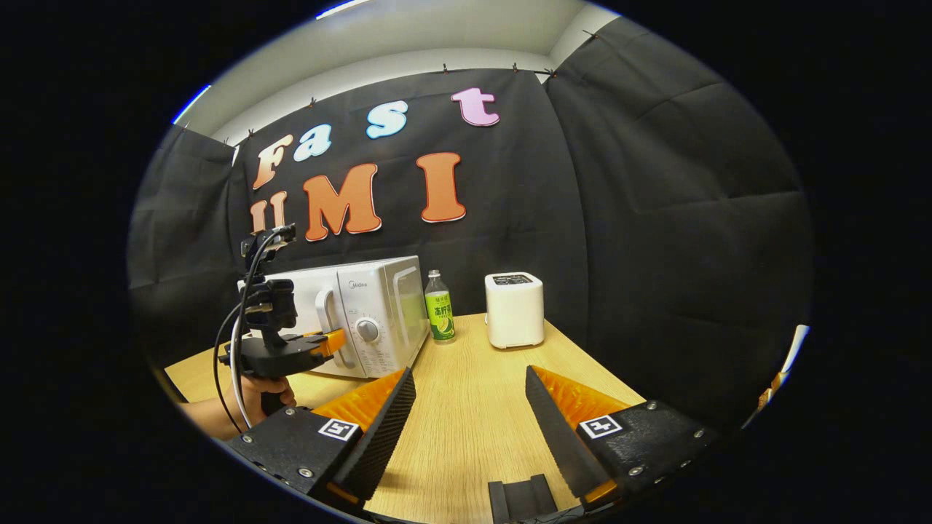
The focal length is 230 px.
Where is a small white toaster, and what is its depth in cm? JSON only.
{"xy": [512, 288], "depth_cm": 46.1}
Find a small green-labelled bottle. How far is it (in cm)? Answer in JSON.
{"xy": [435, 293], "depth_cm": 57.7}
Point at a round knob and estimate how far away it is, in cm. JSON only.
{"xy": [367, 328], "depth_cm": 35.2}
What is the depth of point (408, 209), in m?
0.789
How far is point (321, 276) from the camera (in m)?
0.355
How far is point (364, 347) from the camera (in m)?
0.361
